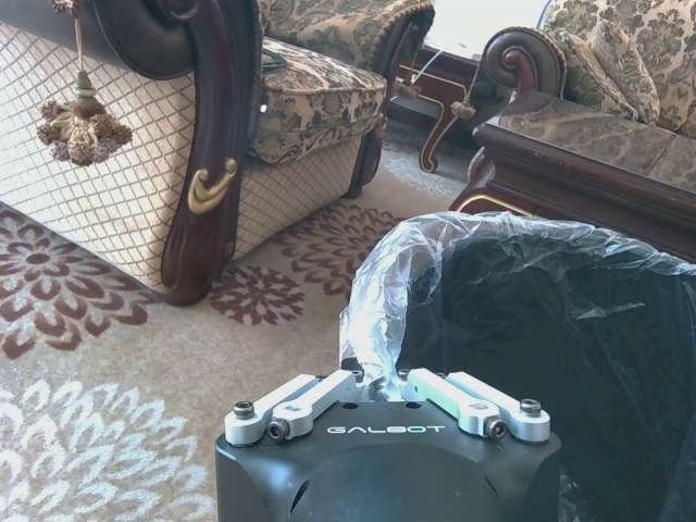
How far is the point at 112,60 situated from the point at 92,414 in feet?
1.638

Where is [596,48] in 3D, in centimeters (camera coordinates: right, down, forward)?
(91.5, -81.0, 157.2)

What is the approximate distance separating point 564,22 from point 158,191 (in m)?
2.032

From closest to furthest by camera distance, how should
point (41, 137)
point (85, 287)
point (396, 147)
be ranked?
point (41, 137), point (85, 287), point (396, 147)

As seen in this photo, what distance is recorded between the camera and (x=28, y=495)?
1.737 feet

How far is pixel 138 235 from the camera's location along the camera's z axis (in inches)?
29.36

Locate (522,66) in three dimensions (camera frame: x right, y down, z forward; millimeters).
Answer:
(636, -735, 1563)

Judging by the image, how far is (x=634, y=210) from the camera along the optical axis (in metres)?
0.547

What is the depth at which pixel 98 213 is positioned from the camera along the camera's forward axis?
77.1 centimetres

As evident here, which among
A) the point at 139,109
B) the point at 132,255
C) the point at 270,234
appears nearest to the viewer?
the point at 139,109

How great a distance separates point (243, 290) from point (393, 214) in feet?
2.326

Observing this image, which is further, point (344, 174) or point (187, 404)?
point (344, 174)

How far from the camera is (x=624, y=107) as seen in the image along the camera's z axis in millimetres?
1563

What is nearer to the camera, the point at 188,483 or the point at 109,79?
the point at 188,483

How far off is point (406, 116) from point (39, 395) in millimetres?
2437

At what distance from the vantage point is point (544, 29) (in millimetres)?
2003

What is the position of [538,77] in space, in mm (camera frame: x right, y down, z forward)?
(695, -695, 1562)

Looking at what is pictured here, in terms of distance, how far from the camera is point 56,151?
19.91 inches

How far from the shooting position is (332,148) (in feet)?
3.819

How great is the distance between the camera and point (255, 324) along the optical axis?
2.883ft

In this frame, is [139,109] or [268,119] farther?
[268,119]

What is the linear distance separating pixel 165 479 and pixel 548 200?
659mm

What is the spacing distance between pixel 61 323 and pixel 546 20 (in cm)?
229.7
